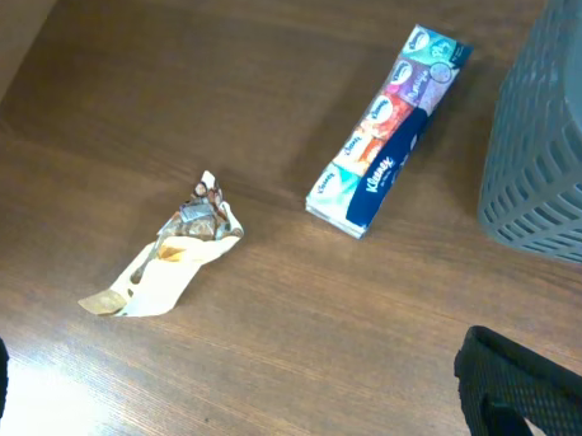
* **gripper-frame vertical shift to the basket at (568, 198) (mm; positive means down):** 46
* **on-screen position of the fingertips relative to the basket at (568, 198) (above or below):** below
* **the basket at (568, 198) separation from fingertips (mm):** 291
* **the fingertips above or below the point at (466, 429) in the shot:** above
